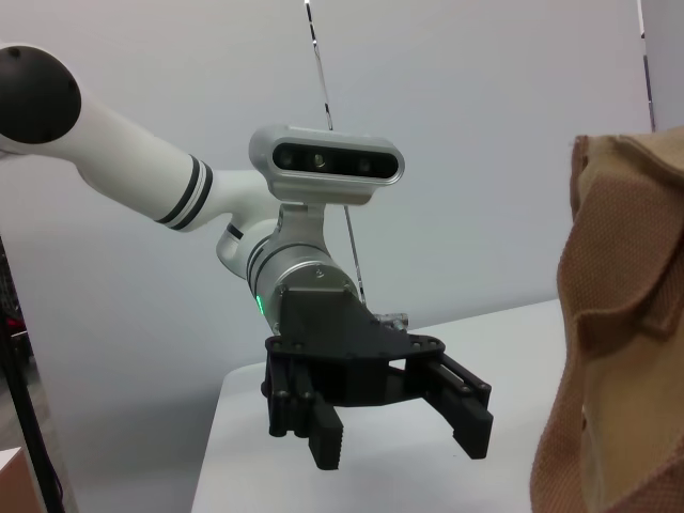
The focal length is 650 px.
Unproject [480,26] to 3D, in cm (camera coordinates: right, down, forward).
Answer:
(16.0, -28.4, 79.7)

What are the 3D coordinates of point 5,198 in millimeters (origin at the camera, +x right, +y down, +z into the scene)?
(-401, -70, 763)

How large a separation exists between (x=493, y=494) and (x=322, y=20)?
1.893 feet

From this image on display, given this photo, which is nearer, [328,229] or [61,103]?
[61,103]

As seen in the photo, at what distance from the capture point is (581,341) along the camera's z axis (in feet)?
0.95

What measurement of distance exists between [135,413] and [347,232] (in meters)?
0.35

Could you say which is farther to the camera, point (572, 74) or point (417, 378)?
point (572, 74)

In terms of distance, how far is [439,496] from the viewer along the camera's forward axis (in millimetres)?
444

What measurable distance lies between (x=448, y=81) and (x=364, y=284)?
0.904 ft

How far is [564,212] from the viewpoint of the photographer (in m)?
0.84

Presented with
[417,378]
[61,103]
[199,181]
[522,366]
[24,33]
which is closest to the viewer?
[417,378]

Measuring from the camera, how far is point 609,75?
0.82 meters

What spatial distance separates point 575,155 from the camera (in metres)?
0.34

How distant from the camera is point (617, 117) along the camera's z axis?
828mm

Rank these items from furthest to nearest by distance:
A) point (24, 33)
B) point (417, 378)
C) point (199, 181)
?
point (24, 33), point (199, 181), point (417, 378)

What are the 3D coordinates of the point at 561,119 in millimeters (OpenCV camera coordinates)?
(268, -176, 823)

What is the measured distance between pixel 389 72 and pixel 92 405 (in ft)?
1.82

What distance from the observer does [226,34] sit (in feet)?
2.54

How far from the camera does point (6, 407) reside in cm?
254.2

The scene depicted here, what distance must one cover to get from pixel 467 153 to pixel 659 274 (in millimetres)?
567

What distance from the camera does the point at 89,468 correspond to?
826 mm

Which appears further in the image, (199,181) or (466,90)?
(466,90)

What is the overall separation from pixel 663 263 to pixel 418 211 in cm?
56.2
